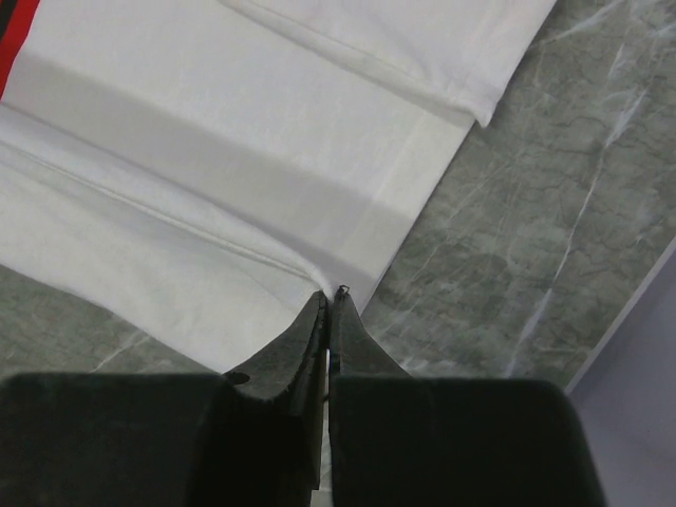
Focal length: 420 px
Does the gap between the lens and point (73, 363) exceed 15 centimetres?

yes

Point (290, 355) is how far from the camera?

around 8.8 centimetres

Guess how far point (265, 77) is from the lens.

around 20.9 centimetres

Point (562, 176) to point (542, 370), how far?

around 10.7 centimetres

